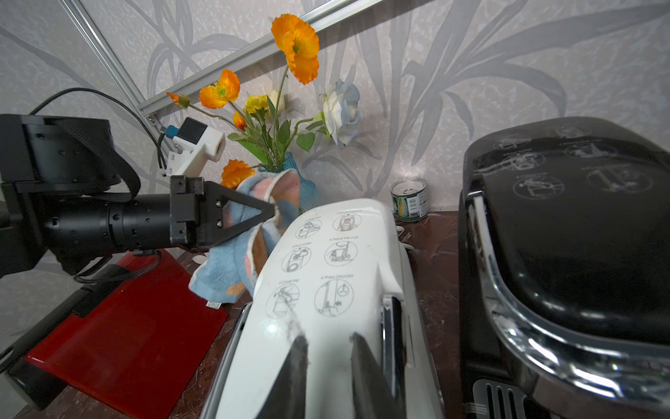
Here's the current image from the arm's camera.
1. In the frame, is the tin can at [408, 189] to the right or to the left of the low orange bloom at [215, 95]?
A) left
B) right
B
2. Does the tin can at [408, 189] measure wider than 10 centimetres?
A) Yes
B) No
B
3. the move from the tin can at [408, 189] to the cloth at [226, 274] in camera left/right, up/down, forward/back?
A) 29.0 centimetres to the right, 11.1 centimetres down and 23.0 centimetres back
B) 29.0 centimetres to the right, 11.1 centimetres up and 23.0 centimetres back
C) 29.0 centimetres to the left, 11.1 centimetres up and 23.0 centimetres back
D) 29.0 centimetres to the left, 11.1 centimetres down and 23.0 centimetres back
D
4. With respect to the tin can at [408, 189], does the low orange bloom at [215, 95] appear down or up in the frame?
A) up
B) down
A
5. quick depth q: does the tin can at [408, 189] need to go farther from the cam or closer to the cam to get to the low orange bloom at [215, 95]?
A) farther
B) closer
B
